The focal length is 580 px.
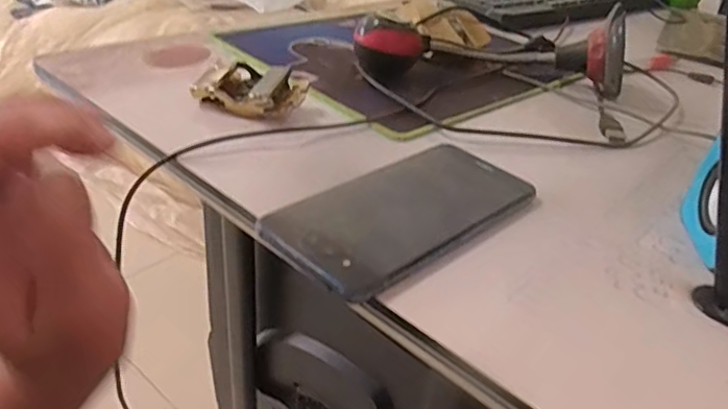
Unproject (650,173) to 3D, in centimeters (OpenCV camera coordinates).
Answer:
(19.4, -2.1, 38.4)

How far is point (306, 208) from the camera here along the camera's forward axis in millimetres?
300

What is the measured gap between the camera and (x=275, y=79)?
1.325 feet

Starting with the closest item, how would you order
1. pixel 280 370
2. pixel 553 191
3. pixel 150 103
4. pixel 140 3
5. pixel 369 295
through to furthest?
1. pixel 369 295
2. pixel 553 191
3. pixel 150 103
4. pixel 280 370
5. pixel 140 3

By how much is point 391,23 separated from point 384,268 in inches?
10.34

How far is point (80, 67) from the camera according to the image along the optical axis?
45.6 centimetres

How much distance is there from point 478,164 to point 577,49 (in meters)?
0.222

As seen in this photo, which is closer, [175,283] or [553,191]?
[553,191]

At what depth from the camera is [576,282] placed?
278mm

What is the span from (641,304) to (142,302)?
118.6 cm

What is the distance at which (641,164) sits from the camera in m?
0.397

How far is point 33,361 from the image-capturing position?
23.5 centimetres

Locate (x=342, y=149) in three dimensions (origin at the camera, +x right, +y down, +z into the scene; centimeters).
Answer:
(-1.4, -3.6, 38.9)

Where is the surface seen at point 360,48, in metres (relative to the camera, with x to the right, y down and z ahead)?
(-0.003, -0.126, 0.473)

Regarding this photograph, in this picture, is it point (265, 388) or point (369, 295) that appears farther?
point (265, 388)

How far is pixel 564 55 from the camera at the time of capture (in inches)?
20.17

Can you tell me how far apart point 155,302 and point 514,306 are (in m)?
1.173

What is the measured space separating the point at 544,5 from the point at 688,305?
0.491 metres

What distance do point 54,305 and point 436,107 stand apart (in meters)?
0.306

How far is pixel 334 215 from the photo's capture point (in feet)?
0.973

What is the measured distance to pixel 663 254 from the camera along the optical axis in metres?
0.308

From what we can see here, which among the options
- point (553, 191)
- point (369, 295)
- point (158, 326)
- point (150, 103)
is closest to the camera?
point (369, 295)

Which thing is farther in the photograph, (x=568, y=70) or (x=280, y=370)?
(x=280, y=370)
